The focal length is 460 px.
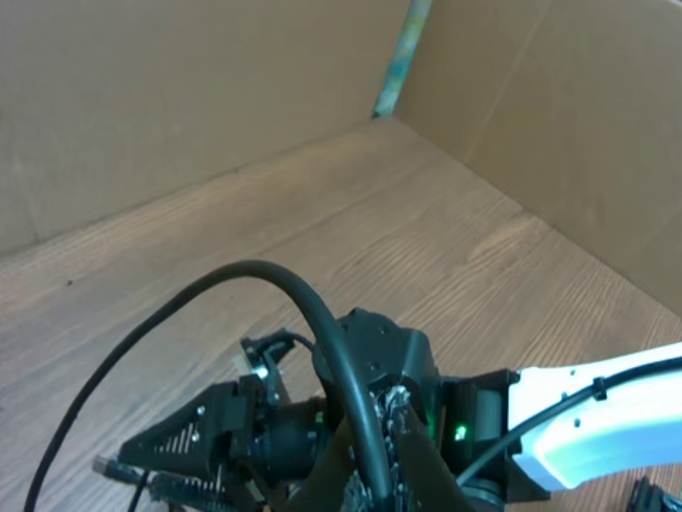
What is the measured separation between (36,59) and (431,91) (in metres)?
0.720

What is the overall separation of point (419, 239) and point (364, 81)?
357 millimetres

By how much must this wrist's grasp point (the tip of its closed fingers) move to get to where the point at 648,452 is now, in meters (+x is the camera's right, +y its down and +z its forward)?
(0.162, 0.075, 0.143)

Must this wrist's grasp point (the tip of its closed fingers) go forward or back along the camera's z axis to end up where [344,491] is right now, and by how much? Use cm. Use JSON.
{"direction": "back", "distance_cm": 3.6}

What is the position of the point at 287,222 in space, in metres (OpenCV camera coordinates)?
(-0.082, -0.053, 0.744)

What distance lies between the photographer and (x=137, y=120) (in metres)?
0.608

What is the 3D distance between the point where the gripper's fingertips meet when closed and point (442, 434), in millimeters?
232

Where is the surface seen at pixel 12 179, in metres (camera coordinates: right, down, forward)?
(-0.360, -0.084, 0.542)

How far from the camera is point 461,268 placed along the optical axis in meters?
0.768

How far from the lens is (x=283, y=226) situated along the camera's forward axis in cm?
73.6

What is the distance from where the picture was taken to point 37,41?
0.477 meters

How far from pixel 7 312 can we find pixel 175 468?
1.144 feet

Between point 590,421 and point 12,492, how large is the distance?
0.476m

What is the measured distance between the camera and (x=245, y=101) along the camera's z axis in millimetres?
722

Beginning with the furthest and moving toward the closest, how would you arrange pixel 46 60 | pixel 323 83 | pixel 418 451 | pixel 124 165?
pixel 323 83
pixel 124 165
pixel 46 60
pixel 418 451

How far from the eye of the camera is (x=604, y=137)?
0.789 m

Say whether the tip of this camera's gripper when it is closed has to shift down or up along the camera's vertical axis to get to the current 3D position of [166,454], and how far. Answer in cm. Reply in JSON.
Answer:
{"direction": "down", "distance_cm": 10.2}

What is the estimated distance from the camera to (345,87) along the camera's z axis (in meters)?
0.892

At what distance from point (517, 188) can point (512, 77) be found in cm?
22.2

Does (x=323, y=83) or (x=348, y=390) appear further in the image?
(x=323, y=83)

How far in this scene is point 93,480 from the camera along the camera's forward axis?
1.465ft

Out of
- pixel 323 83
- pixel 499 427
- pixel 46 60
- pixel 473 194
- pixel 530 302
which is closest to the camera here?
pixel 499 427

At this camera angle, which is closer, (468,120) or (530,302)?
(530,302)

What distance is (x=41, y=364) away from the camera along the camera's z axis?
0.509 meters

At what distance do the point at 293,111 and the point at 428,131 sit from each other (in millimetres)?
350

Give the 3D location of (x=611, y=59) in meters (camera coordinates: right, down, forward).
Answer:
(0.455, -0.332, 0.731)

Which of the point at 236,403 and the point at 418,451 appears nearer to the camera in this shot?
the point at 418,451
